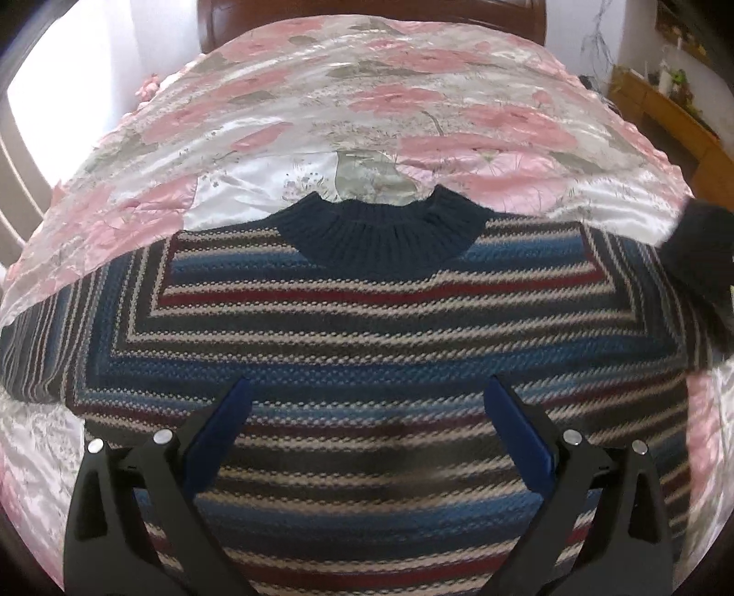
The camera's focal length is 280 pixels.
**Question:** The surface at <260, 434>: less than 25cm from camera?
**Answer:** Yes.

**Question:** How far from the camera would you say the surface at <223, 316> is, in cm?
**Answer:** 19.2

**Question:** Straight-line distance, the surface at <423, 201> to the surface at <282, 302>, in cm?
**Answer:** 16.0

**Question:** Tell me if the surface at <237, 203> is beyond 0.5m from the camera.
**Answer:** No.

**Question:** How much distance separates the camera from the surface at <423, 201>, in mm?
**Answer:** 256

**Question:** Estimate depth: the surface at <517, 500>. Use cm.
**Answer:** 11.7

